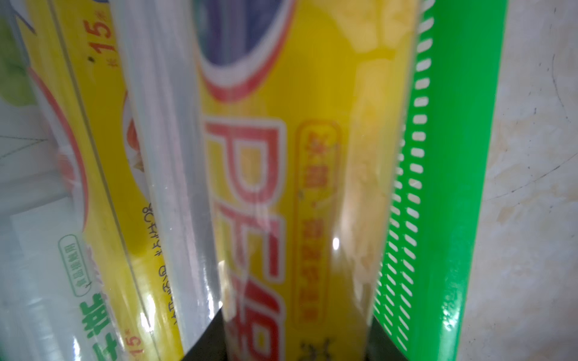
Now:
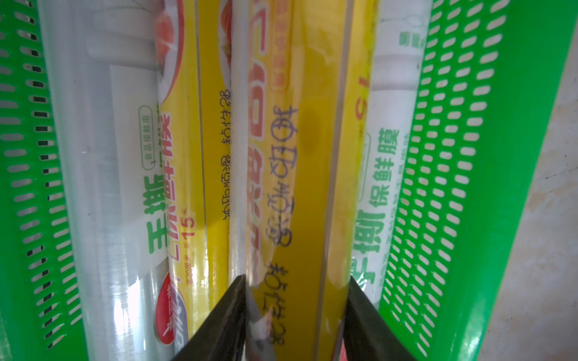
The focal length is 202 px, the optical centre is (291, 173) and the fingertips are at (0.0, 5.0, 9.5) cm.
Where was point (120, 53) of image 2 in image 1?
[24, 199]
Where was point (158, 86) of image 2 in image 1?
[75, 216]
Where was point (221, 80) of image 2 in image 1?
[142, 197]
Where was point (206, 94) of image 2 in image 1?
[123, 218]
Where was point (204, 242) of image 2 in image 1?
[154, 355]
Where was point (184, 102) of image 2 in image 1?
[102, 233]
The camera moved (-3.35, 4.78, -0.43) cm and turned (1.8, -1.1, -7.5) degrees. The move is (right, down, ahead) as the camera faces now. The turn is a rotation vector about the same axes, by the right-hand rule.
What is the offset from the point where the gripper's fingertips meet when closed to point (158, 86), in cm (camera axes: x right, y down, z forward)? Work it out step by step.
Same point in image 1: (75, 216)
Lens distortion: small
Corrected for the turn = (75, 216) rotated by (-1.8, 1.1, 7.5) degrees = (78, 194)
Shift in y = 194 - 86 = 108 px
Pixels from centre = 194 - 173 = 21 px
Depth = (focal length * move down - pixels from centre * move ahead) / shift = (202 * 4.78 - 21 * (-0.43)) / 108 = (965.56 - (-9.03)) / 108 = 974.59 / 108 = 9.0 cm
Right of the camera ~ -5.9 cm
Down from the camera ~ -3.7 cm
From the fingertips = (right, down, depth) - fingertips = (-5.9, -3.7, 9.0) - (0.0, 5.0, 9.5) = (-5.9, -8.7, -0.5) cm
Between the fingers? no
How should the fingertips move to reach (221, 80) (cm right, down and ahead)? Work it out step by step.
Same point in image 1: (142, 197)
Lens distortion: small
Corrected for the turn = (142, 197) rotated by (-1.8, 1.1, 7.5) degrees = (145, 184)
Shift in y = 184 - 80 = 104 px
Pixels from centre = 184 - 173 = 11 px
Depth = (focal length * move down - pixels from centre * move ahead) / shift = (202 * 4.78 - 11 * (-0.43)) / 104 = (965.56 - (-4.73)) / 104 = 970.29 / 104 = 9.3 cm
Right of the camera ~ -3.2 cm
Down from the camera ~ -4.0 cm
From the fingertips = (right, down, depth) - fingertips = (-3.2, -4.0, 9.3) - (0.0, 5.0, 9.5) = (-3.2, -9.0, -0.2) cm
Between the fingers? no
